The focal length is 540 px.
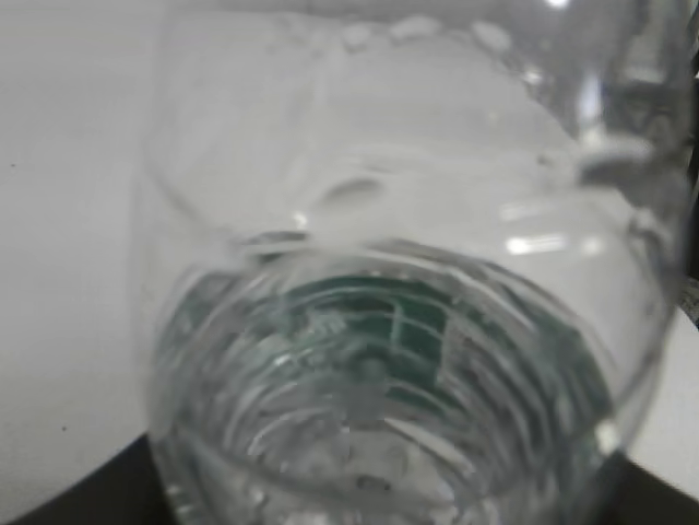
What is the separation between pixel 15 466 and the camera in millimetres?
152

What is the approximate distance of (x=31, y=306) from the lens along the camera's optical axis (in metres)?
0.203

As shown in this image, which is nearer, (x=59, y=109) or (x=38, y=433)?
(x=38, y=433)

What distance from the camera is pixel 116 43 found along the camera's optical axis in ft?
1.457

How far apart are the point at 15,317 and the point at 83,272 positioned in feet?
0.102

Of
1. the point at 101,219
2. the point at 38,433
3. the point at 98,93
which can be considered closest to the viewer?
the point at 38,433

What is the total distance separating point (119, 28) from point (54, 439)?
41.2 cm

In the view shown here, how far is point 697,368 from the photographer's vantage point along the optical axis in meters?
0.238

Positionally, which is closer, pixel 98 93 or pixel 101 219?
pixel 101 219

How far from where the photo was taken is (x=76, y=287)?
0.703 feet

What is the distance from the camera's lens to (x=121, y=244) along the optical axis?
24.0 cm

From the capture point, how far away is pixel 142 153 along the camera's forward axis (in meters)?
0.293

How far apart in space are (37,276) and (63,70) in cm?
22.9

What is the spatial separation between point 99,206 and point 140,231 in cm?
2.7

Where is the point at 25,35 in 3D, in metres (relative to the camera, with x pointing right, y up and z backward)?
(-0.257, 0.166, -0.429)

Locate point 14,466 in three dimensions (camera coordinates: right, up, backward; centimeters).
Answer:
(-9.4, -6.2, -15.2)

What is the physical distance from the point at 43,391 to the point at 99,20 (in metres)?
0.415

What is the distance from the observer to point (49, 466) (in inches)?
6.08

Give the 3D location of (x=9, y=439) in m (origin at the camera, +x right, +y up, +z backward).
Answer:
(-0.099, -0.057, -0.158)

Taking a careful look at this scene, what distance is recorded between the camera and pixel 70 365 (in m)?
0.184

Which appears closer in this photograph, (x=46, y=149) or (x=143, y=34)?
(x=46, y=149)

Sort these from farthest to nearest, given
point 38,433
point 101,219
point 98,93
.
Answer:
1. point 98,93
2. point 101,219
3. point 38,433

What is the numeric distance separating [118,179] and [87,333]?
110mm
